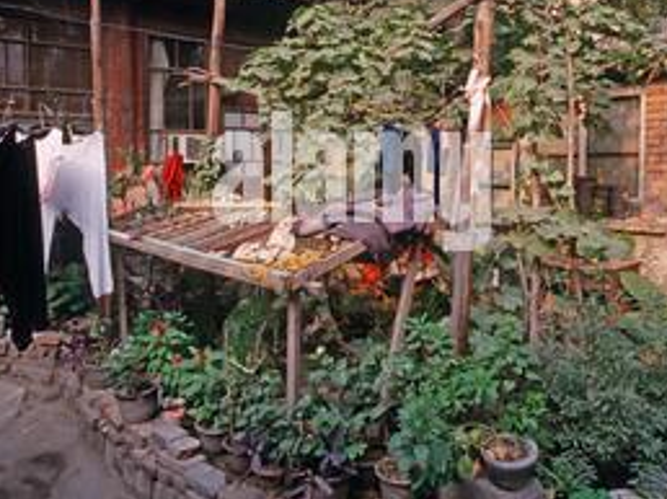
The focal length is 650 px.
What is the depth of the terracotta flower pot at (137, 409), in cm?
514.1
